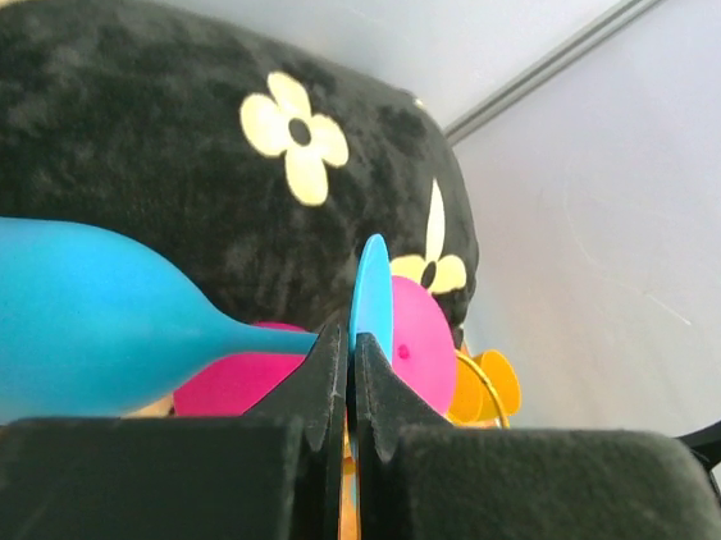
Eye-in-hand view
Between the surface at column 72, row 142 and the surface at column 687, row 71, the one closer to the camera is the surface at column 72, row 142.
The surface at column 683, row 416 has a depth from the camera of 758 mm.
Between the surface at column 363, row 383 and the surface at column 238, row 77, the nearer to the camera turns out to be the surface at column 363, row 383.
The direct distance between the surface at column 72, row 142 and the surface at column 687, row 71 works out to 812 mm.
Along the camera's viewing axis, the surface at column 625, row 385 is 811 mm out.
